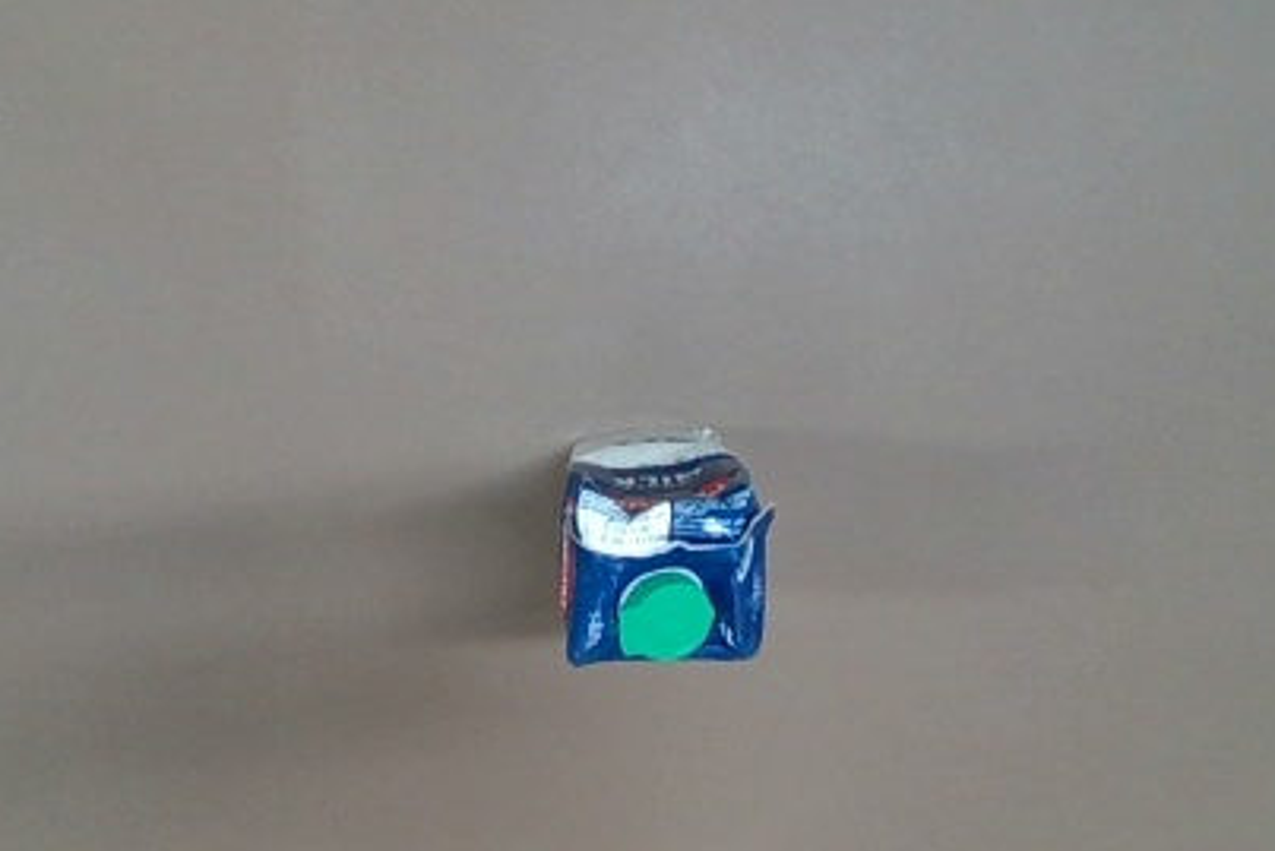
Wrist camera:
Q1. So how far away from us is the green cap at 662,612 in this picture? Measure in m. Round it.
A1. The camera is 0.43 m from the green cap at 662,612.

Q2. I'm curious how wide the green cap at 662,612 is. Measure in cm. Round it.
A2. Somewhere near 3 cm.

